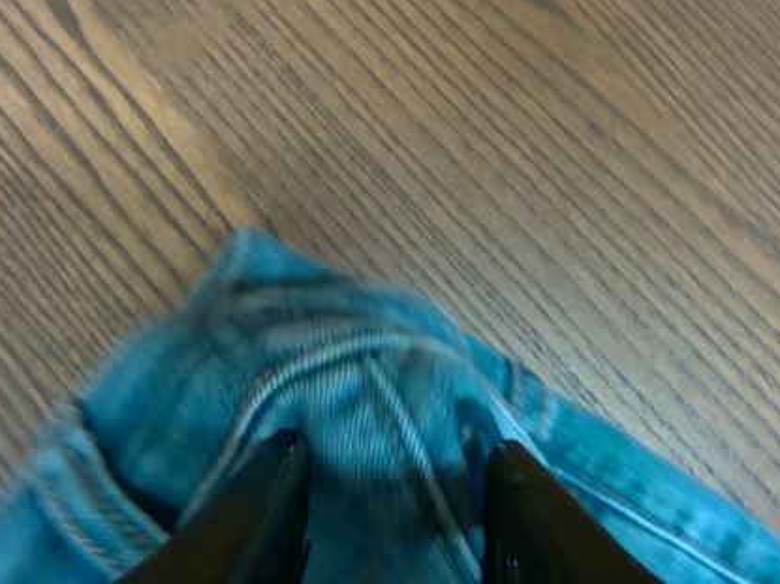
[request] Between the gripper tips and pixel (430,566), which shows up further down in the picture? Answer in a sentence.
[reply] Pixel (430,566) is further down in the picture.
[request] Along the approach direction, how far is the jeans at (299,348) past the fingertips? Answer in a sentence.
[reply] In the pointing direction, the distance still to close between the jaws and the jeans at (299,348) is 6.2 cm.
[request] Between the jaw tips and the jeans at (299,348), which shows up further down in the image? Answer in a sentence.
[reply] In the image, the jaw tips appear further down.
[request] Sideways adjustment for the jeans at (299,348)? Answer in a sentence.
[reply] To line the gripper up with the jeans at (299,348), it needs to move 2.6 cm to the left.
